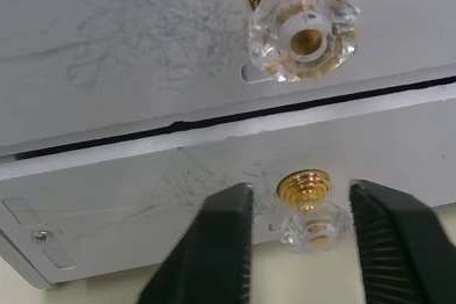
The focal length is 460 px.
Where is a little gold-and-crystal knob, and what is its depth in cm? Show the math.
Position in the image: (301, 22)
Opposite edges: (250, 16), (357, 16)
Size in the image = 357 − 250 = 107 px
Actual size ≈ 1.7 cm
Depth = focal length × actual size ÷ size in the image = 460 × 1.7 ÷ 107 = 7.3 cm
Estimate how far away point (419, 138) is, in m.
0.115
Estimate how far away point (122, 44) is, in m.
0.083
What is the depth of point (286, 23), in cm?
7.1
